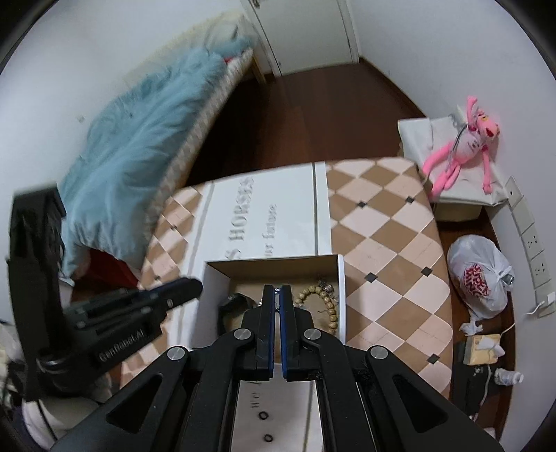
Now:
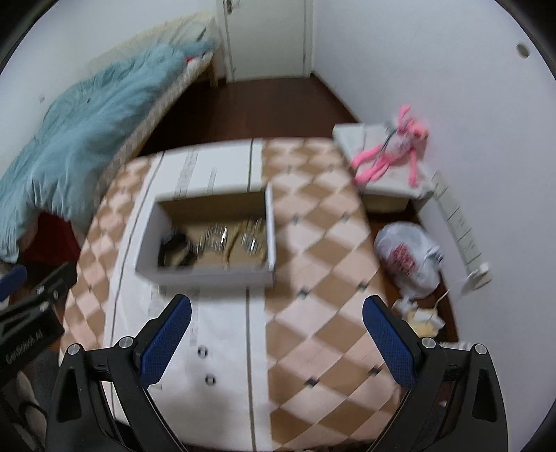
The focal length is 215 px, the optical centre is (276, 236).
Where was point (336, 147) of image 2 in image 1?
[412, 167]
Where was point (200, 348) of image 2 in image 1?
[261, 413]
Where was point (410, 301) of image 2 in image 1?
[477, 323]
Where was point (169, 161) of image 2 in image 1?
[221, 188]
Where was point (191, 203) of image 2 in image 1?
[249, 266]
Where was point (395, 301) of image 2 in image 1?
[463, 324]
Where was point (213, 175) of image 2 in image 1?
[272, 213]
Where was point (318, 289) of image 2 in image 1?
hidden
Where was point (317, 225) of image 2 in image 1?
[395, 284]
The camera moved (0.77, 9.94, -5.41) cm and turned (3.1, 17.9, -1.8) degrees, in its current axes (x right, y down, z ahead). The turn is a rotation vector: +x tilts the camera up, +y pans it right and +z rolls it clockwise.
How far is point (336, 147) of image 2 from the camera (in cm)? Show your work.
Same point in image 1: (412, 167)
Lens distortion: too large to triangulate
Depth by eye ≈ 44.6 cm
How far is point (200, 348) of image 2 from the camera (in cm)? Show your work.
Same point in image 1: (261, 413)
Lens distortion: too large to triangulate
Depth by eye ≈ 24.1 cm
